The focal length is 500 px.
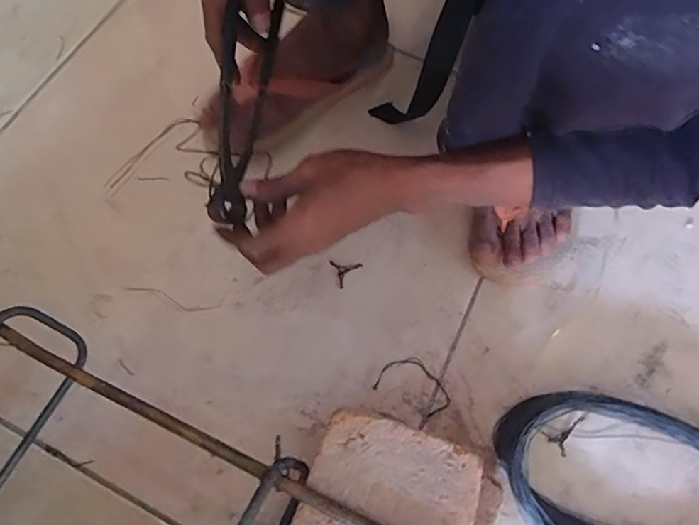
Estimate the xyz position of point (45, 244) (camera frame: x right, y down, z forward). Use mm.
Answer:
(-283, -18, 463)

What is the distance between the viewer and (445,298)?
451mm

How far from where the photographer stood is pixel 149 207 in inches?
19.07

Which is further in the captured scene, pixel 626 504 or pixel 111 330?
pixel 111 330

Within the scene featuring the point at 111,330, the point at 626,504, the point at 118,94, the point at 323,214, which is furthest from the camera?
the point at 118,94

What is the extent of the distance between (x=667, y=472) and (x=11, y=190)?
2.053ft

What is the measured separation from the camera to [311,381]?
426mm

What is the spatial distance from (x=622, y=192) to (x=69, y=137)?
50.5 centimetres

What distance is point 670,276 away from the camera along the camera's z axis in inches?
17.91

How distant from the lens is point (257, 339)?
0.436 metres

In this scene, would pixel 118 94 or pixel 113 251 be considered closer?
pixel 113 251

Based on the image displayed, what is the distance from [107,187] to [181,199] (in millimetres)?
77

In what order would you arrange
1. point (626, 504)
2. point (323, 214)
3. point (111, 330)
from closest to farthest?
point (323, 214) → point (626, 504) → point (111, 330)

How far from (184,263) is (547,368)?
332 millimetres

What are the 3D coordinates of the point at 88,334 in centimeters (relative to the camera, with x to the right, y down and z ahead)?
(-22.4, 6.1, 43.1)

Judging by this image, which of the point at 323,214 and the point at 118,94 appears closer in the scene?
the point at 323,214

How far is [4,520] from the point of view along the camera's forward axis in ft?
1.261

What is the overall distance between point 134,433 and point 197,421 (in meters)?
0.052

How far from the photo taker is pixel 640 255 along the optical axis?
1.527 feet

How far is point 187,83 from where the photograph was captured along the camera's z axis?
53.0 centimetres

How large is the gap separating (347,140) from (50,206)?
30.2cm

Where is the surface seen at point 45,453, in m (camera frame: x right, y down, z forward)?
(-0.239, 0.149, 0.399)

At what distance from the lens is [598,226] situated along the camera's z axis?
1.562ft
